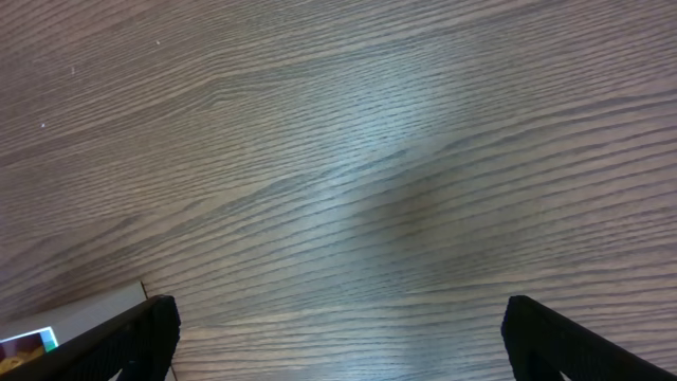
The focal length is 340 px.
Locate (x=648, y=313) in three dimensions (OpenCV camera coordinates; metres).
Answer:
(0.242, 0.096, 0.263)

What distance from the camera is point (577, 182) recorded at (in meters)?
0.263

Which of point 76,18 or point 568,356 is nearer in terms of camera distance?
point 568,356

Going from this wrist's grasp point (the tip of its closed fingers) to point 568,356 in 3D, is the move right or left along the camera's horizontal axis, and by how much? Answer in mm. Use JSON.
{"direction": "right", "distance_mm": 47}

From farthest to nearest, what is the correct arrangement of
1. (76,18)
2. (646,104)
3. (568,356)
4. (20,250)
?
1. (20,250)
2. (76,18)
3. (646,104)
4. (568,356)

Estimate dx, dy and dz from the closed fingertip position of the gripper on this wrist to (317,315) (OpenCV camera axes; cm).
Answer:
(-1.6, 7.9, 21.4)

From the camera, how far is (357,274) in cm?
29.9

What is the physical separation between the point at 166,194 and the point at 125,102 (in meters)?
0.095

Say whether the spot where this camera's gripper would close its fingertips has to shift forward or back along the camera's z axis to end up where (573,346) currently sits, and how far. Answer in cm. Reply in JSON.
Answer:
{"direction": "back", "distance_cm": 2.8}

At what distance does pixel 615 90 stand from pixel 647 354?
0.205m

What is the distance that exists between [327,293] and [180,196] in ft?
0.536

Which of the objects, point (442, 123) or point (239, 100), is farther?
point (239, 100)

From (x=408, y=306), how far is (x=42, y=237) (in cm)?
37.3

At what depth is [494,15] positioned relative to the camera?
26.2 cm

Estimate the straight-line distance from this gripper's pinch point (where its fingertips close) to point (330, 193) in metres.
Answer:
0.204

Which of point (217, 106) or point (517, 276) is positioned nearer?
point (517, 276)

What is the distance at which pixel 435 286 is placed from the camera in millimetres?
289

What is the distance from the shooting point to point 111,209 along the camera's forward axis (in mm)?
334

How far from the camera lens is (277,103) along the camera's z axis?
0.974 feet

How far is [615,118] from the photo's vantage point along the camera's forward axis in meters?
0.255

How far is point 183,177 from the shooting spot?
0.318 metres

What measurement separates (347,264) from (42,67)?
0.351 meters

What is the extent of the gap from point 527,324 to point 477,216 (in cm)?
20.6

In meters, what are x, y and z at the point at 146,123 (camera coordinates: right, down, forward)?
(-0.177, -0.062, 0.320)

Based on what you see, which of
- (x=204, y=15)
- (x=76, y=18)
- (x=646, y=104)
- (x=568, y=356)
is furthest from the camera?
(x=76, y=18)

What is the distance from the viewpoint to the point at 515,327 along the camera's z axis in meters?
0.089

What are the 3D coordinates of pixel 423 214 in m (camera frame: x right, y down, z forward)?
(0.073, 0.021, 0.285)
